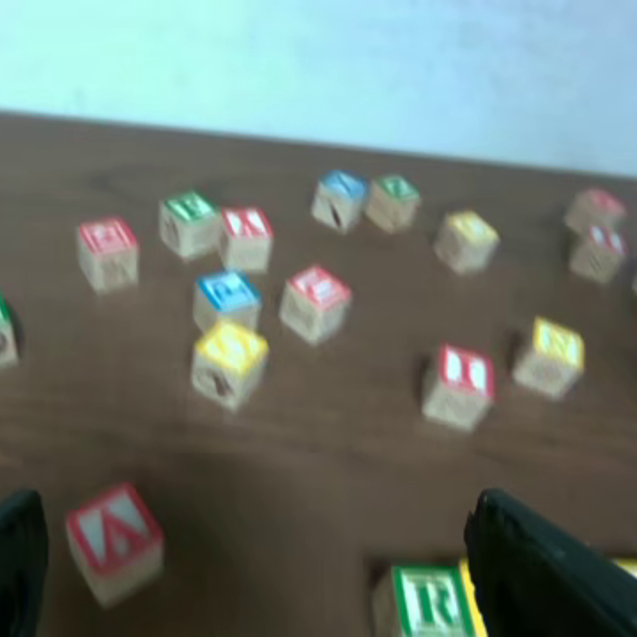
left or right from the jaws to the yellow block at (227,345): Left.
the cube at (317,298) side relative to gripper (left/right): Right.
axial distance tip to the yellow block at (227,345): 20.0 centimetres.
gripper advance needed to reach the cube at (317,298): 24.8 centimetres.
